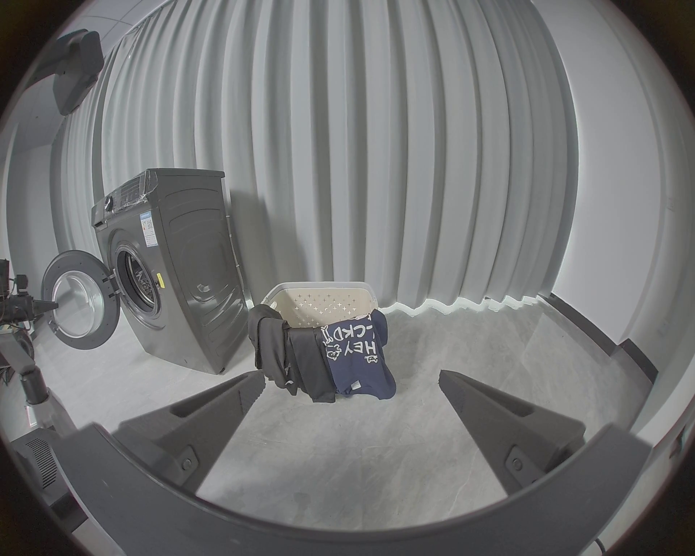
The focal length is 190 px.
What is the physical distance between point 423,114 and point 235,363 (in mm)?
1506

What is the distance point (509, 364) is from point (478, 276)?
22.89 inches

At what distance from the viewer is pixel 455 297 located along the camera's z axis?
112.8 centimetres

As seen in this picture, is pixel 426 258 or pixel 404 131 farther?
pixel 426 258

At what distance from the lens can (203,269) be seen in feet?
2.067

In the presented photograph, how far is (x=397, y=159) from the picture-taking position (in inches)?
31.75

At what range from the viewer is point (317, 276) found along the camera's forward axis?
1065 mm

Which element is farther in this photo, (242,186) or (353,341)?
(242,186)

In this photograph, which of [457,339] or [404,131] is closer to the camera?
[404,131]

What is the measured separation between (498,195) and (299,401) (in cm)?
141.5

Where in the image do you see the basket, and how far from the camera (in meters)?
(323,304), 0.772 meters

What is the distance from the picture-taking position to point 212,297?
685 millimetres

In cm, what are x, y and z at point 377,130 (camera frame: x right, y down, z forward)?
(14.2, -72.1, 77.3)

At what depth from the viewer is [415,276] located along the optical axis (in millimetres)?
1060

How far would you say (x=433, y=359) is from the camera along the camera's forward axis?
2.579ft

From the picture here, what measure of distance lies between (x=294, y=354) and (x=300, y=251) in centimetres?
67.9

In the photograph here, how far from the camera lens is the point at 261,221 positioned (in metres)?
0.998

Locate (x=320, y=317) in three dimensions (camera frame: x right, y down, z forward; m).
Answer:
(-0.120, 0.170, 0.798)
